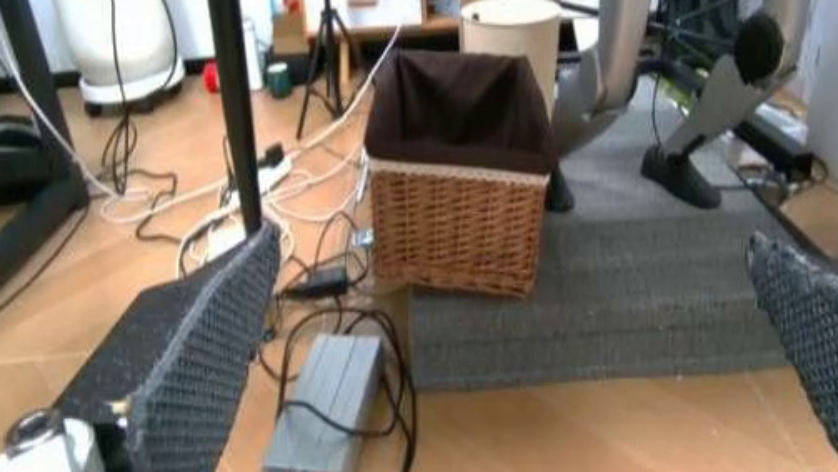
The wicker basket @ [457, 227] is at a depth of 0.938 m.
